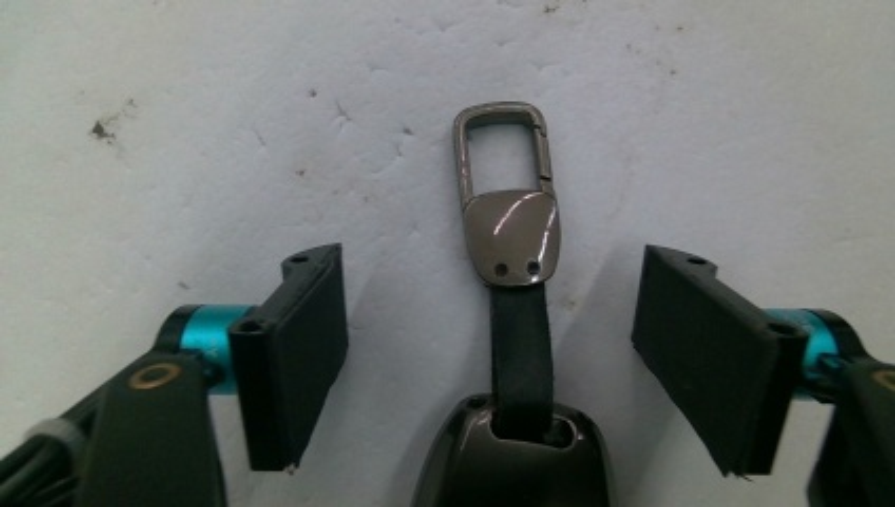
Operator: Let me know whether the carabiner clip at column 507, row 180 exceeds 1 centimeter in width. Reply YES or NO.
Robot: YES
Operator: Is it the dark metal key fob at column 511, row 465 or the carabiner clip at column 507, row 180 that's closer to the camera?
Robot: the dark metal key fob
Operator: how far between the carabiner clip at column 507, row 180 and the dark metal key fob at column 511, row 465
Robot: 6.2 centimeters
